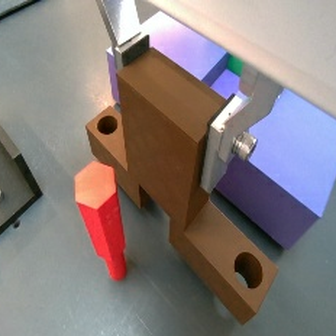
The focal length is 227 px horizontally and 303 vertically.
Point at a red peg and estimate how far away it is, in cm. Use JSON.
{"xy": [105, 219], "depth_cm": 11.8}
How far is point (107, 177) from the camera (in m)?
0.116
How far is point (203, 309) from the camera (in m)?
0.186
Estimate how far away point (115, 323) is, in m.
0.179
